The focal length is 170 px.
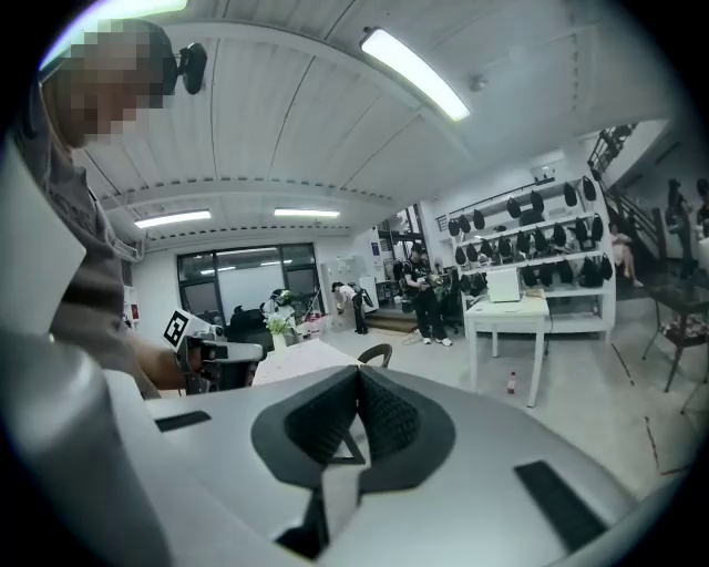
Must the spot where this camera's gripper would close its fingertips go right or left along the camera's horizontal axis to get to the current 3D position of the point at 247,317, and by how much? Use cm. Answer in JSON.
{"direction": "left", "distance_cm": 107.4}

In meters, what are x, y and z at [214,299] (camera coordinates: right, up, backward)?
(-3.398, -0.339, -3.199)

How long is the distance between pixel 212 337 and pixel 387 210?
13.480 feet

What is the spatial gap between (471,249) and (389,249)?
4.333 metres

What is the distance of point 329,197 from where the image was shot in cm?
270.7

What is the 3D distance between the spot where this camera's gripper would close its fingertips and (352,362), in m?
0.788

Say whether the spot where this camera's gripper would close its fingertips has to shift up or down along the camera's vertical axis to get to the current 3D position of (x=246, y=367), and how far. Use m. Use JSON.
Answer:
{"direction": "down", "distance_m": 0.085}

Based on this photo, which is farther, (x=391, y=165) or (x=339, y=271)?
(x=339, y=271)

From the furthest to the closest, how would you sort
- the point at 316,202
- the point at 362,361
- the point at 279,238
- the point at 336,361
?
1. the point at 279,238
2. the point at 316,202
3. the point at 362,361
4. the point at 336,361

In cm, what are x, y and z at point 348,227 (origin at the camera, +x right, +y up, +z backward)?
(-34.1, 180.4, -507.1)

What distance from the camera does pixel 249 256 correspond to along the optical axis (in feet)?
12.305

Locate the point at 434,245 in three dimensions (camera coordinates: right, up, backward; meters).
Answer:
(3.753, 1.983, -7.797)

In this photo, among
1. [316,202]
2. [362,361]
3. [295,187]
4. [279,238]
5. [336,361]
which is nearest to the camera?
[336,361]

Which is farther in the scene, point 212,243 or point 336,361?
point 212,243

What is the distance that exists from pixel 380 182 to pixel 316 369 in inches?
124.09

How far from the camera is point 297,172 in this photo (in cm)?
209.7

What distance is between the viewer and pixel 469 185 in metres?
6.191

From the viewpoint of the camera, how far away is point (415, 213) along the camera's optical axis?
7695mm

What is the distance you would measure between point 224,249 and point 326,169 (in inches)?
124.30

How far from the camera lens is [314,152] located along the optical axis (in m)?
1.790

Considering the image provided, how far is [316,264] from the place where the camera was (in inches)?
184.41

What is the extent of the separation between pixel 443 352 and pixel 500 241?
1.624 metres

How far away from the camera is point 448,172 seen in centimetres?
249.9

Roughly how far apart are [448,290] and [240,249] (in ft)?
15.429

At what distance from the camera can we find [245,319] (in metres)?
1.410

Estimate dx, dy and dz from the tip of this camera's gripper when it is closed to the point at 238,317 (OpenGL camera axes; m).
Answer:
(-1.137, -0.253, -1.268)

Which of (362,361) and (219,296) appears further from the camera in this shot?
(219,296)
